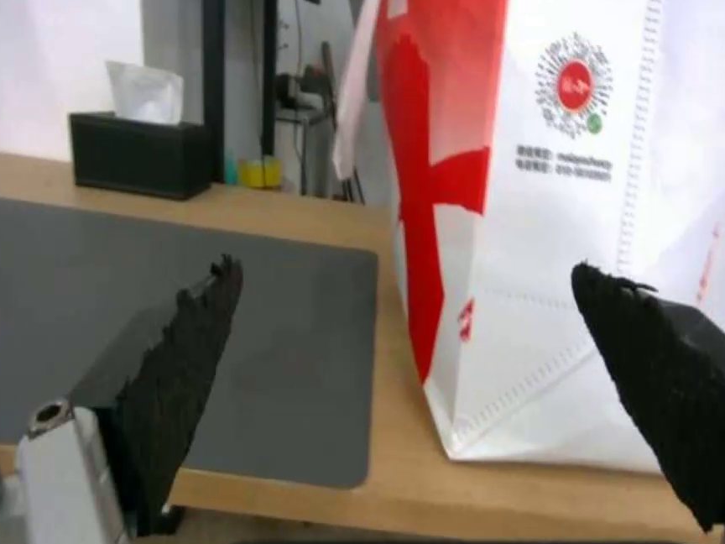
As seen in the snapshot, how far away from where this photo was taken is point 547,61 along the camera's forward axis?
22.9 cm

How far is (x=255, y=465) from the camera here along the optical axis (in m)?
0.273

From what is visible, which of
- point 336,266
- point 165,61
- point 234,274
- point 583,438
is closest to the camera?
point 234,274

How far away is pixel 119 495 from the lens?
0.076 m

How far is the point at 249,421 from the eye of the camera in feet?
0.999

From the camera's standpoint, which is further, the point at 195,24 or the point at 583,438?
the point at 195,24

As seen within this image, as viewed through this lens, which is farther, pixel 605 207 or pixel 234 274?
pixel 605 207

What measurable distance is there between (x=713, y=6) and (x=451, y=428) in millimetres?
244

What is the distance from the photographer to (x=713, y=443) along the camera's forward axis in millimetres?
75

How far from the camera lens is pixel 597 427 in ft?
0.877

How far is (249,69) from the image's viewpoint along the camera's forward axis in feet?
4.056

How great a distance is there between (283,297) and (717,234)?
0.385 m

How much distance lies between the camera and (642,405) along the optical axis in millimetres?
93

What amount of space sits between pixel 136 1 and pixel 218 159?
10.97 inches

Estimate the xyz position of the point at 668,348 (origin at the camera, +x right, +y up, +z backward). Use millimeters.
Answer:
(66, -12, -85)

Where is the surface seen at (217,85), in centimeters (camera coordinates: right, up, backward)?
(-33.3, 32.3, -95.0)

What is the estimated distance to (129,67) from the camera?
0.726 metres

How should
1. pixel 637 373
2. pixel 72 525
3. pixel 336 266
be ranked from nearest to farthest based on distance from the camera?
1. pixel 72 525
2. pixel 637 373
3. pixel 336 266

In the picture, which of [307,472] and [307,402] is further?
[307,402]

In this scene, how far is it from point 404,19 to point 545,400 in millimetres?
220

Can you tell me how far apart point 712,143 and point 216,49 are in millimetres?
941

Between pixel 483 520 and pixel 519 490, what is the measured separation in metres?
0.030

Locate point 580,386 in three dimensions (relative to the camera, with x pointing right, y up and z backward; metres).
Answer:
(0.143, -0.056, -0.261)
